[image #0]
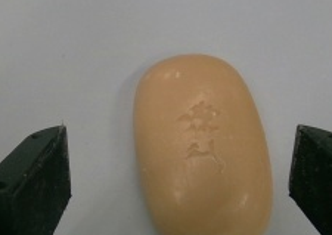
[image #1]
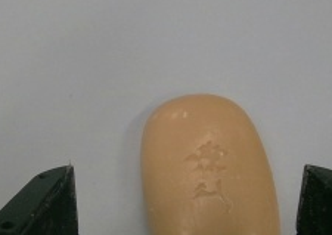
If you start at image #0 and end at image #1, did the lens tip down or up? Up.
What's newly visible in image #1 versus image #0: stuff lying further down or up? Up.
